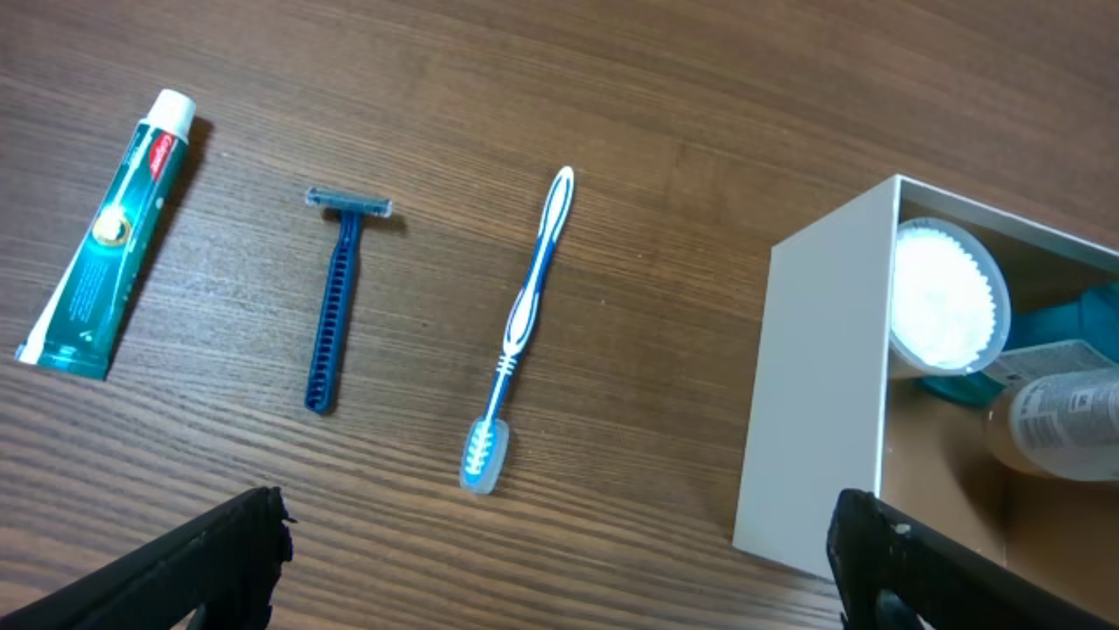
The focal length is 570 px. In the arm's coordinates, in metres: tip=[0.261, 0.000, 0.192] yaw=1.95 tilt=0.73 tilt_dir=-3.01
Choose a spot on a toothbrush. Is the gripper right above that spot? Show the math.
Toothbrush: pixel (486, 438)
Going straight down, the gripper lands at: (477, 479)
Gap right in the picture: about 0.003 m
Gap up in the picture: about 0.019 m
Picture right, in the arm's axes = (cos(yaw), sin(yaw)) = (cos(1.95), sin(1.95)) = (-0.370, 0.929)
Picture up, in the arm's axes = (-sin(yaw), cos(yaw)) = (-0.929, -0.370)
Move = gap right * picture right + gap up * picture up = 0.003 * (-0.370, 0.929) + 0.019 * (-0.929, -0.370) = (-0.019, -0.004) m
Goal = tip + move = (0.261, 0.000) + (-0.019, -0.004) = (0.242, -0.004) m
Length of the move = sqrt((-0.019)^2 + (-0.004)^2) = 0.019 m
Lined up (within 0.02 m)? 0.019 < 0.02, so yes
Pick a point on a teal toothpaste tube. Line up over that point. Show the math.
Teal toothpaste tube: pixel (72, 340)
Going straight down, the gripper lands at: (477, 479)
Gap right in the picture: about -0.187 m
Gap up in the picture: about 0.060 m
Picture right, in the arm's axes = (cos(yaw), sin(yaw)) = (cos(1.95), sin(1.95)) = (-0.370, 0.929)
Picture up, in the arm's axes = (-sin(yaw), cos(yaw)) = (-0.929, -0.370)
Move = gap right * picture right + gap up * picture up = -0.187 * (-0.370, 0.929) + 0.060 * (-0.929, -0.370) = (0.013, -0.196) m
Goal = tip + move = (0.261, 0.000) + (0.013, -0.196) = (0.274, -0.196) m
Length of the move = sqrt(0.013^2 + (-0.196)^2) = 0.196 m
Lined up to begin with (within 0.02 m)? 0.196 >= 0.02, so no
